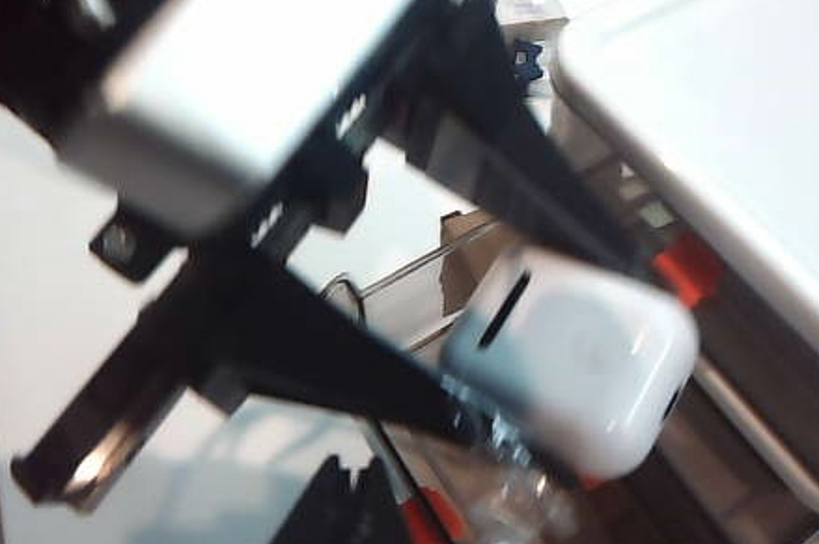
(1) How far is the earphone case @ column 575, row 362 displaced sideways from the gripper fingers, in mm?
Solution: 37 mm to the right, approximately.
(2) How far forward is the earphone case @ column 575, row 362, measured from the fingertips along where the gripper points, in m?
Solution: 0.069 m or so.
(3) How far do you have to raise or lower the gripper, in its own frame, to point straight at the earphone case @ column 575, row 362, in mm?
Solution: The gripper should go 48 mm down.
